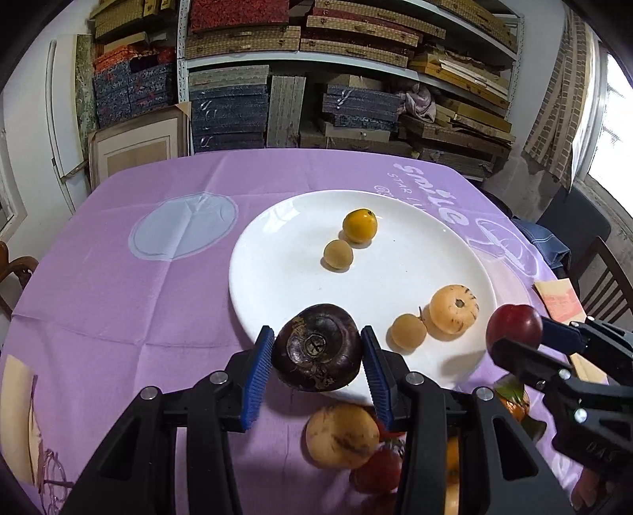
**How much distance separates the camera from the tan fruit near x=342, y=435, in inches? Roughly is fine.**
4 in

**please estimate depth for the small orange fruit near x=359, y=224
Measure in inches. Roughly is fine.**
10 in

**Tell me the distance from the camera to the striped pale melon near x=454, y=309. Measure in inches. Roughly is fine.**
7 in

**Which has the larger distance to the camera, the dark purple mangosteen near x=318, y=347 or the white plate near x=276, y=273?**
the white plate

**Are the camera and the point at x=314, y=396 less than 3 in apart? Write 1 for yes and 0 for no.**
0

